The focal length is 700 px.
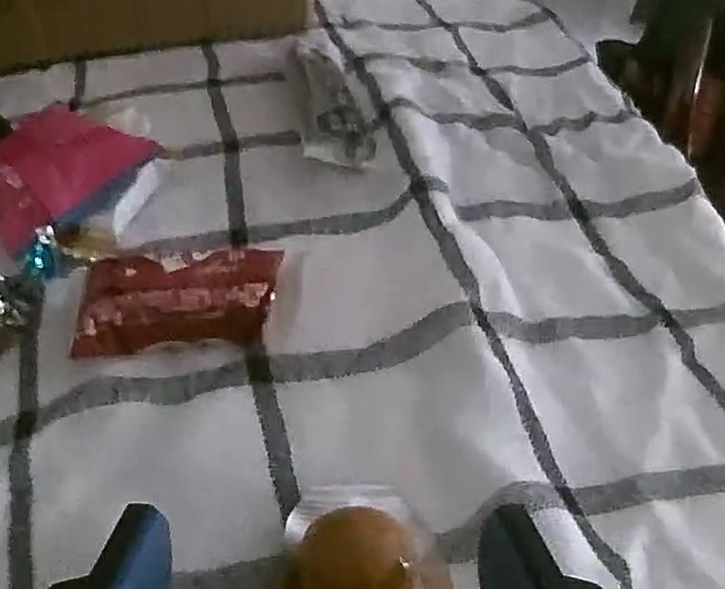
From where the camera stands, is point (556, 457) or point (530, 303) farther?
point (530, 303)

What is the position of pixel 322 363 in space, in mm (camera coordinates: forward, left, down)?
(169, 10, 17)

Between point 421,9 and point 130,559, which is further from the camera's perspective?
point 421,9

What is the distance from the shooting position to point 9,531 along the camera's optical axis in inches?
5.17

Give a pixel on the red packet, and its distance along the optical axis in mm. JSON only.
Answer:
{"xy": [180, 299], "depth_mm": 162}

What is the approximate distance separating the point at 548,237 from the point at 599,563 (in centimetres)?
10.7

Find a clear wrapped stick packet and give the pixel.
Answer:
[332, 107]

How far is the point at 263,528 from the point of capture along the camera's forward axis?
0.448 ft

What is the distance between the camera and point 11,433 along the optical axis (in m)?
0.150

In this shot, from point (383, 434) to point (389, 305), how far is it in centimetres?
4.0

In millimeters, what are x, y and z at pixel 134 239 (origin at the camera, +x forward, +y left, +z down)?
(202, 68, -17)

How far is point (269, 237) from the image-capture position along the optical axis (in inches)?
8.01

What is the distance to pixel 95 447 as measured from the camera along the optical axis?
0.148 m

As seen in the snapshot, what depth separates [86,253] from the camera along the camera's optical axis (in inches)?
7.50

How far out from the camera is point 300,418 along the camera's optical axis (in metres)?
0.157

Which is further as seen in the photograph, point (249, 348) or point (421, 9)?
point (421, 9)

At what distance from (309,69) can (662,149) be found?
5.33 inches

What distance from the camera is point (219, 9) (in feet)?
0.950

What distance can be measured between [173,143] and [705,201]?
0.187 metres
